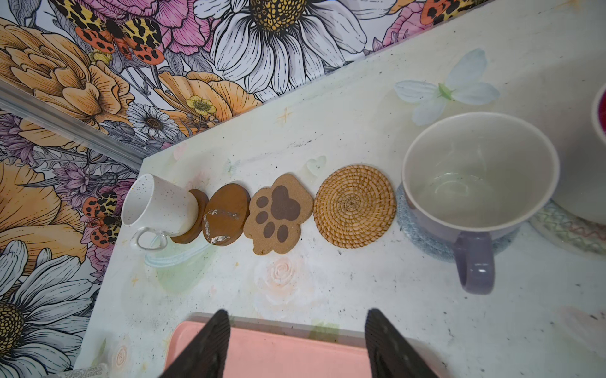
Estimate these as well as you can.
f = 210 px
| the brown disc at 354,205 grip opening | 10.5 cm |
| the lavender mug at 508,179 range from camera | 17.9 cm |
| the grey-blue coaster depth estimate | 21.8 cm |
